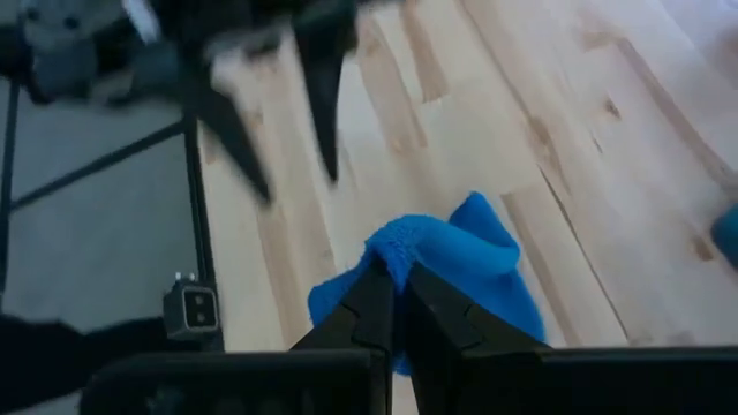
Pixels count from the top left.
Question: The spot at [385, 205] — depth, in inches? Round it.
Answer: ~15 inches

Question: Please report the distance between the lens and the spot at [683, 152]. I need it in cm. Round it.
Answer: ~33 centimetres

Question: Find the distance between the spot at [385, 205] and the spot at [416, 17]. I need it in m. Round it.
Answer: ~0.24 metres

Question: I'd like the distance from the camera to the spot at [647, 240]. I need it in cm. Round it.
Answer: ~31 centimetres

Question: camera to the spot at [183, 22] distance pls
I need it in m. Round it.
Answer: ~0.17 metres

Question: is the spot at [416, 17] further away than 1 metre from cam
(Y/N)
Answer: N

